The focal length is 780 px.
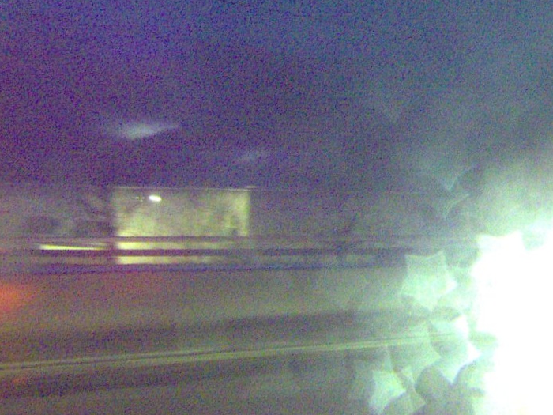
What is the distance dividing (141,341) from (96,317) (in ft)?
1.51

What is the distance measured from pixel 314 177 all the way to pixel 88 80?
1243 cm

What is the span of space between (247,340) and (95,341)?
4.84 ft

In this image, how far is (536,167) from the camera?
145 feet

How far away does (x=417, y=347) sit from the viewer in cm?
874

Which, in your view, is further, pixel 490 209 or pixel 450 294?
pixel 490 209

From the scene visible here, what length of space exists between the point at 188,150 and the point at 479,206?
20343mm

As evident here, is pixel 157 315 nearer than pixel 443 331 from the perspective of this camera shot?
Yes

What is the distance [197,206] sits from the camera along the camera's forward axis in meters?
53.2

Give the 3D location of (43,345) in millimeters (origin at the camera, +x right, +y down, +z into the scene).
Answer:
(-2071, 1189, 7271)

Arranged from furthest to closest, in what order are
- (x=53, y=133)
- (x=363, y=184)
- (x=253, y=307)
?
(x=363, y=184)
(x=53, y=133)
(x=253, y=307)

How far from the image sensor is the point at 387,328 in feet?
28.4

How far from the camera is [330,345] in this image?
27.3 ft

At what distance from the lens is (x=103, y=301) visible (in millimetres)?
7574

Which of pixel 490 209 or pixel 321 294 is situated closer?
pixel 321 294

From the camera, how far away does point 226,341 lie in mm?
7915

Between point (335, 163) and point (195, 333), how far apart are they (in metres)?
35.4

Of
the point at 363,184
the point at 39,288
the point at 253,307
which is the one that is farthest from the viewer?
the point at 363,184

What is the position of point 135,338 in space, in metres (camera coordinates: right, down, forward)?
(-1.33, 1.21, 7.63)

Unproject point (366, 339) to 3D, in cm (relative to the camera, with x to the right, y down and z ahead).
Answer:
(99, 139, 845)

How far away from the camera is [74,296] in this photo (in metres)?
7.47

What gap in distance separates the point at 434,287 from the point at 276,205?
48116 millimetres

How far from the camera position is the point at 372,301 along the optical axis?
343 inches
